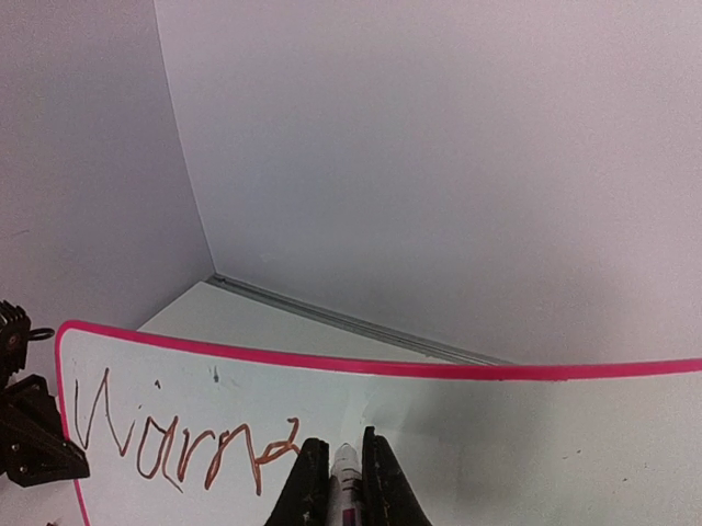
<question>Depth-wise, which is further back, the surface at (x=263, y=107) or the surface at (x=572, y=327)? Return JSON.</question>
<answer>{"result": "surface at (x=263, y=107)"}</answer>
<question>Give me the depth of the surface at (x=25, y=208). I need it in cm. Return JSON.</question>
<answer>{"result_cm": 41.6}</answer>
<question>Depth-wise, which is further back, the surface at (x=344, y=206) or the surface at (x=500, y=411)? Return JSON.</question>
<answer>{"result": "surface at (x=344, y=206)"}</answer>
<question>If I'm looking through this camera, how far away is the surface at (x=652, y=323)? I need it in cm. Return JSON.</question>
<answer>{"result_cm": 35.1}</answer>
